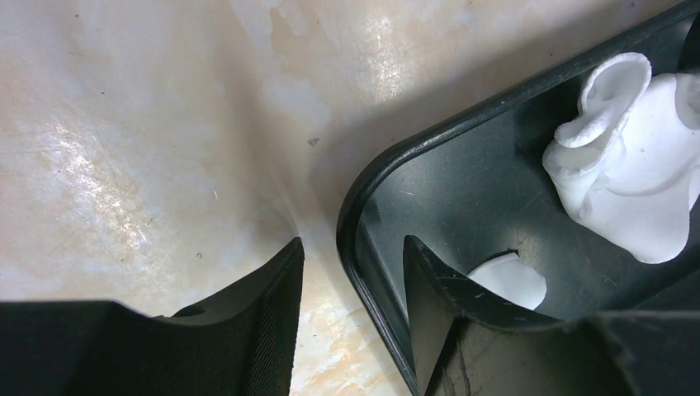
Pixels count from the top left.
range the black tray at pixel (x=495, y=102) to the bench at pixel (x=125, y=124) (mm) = 125
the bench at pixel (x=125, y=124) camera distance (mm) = 113
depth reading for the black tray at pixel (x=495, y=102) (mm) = 127
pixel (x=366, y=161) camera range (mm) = 146
